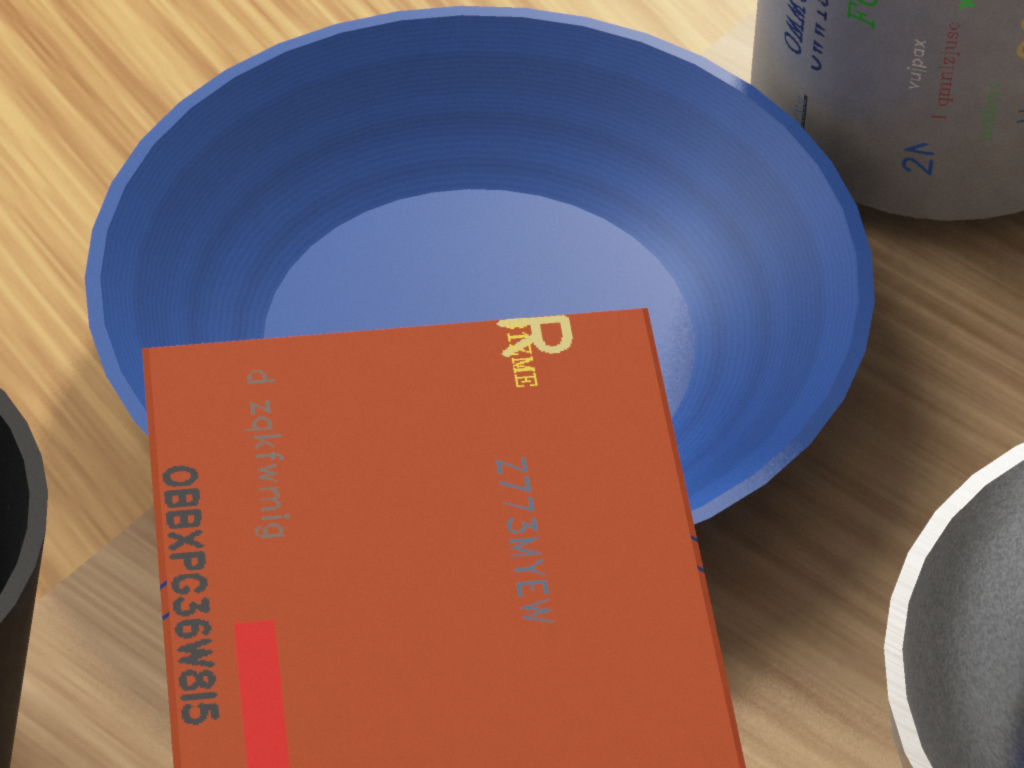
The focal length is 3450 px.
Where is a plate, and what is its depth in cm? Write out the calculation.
Pixel: (500, 216)
Opposite edges: (110, 185), (873, 307)
Apparent size = √((873 - 110)² + (307 - 185)²) = 773 px
Real size ≈ 15.2 cm
Depth = focal length × real size / apparent size = 3450 × 15.2 / 773 = 67.8 cm
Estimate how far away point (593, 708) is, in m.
0.36
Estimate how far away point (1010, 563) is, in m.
0.61
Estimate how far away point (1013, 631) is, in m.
0.62
